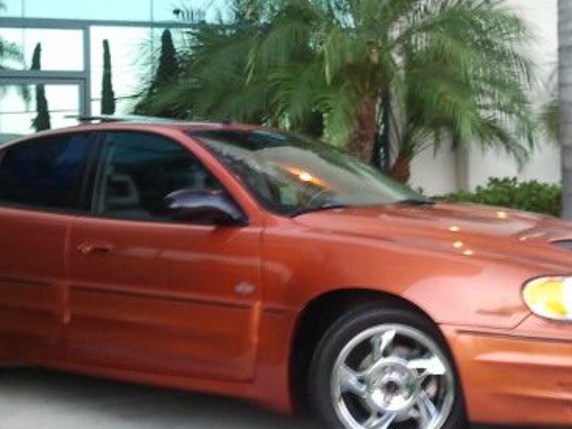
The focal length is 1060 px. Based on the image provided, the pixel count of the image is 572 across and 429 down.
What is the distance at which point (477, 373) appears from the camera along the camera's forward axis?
424 cm

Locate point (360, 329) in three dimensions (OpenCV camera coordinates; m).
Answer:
(0.32, 0.49, 4.53)

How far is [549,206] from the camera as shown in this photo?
11.5 meters

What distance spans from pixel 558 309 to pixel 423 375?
62 cm

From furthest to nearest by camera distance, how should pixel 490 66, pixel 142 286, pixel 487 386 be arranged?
1. pixel 490 66
2. pixel 142 286
3. pixel 487 386

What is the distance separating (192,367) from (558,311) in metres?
1.69

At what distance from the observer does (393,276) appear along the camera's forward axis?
4435mm

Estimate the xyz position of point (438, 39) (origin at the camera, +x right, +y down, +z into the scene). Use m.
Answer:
(1.59, -1.81, 10.99)

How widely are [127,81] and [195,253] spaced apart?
320 inches

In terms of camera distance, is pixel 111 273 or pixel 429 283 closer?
pixel 429 283

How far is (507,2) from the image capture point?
43.6 feet

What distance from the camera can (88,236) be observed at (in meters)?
5.33

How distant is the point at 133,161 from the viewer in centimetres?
549

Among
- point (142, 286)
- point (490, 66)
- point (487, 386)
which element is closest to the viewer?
point (487, 386)

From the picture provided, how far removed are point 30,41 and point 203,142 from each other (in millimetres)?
7719

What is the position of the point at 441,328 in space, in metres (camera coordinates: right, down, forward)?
(0.62, 0.45, 4.30)

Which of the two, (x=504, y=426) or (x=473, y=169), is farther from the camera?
(x=473, y=169)

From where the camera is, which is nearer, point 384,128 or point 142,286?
point 142,286

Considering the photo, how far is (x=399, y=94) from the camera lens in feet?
36.3

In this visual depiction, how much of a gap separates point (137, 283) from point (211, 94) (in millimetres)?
6542

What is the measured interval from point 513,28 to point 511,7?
43.8 inches

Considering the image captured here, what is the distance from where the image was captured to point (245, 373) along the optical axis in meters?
4.79

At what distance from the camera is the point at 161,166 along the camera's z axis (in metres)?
5.38
